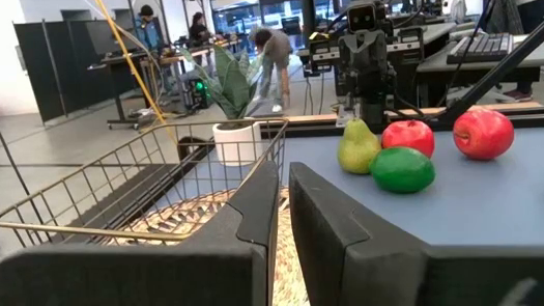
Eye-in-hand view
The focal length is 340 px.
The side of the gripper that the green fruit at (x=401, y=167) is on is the right.
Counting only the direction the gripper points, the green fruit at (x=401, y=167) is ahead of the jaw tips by thirty-two centimetres.
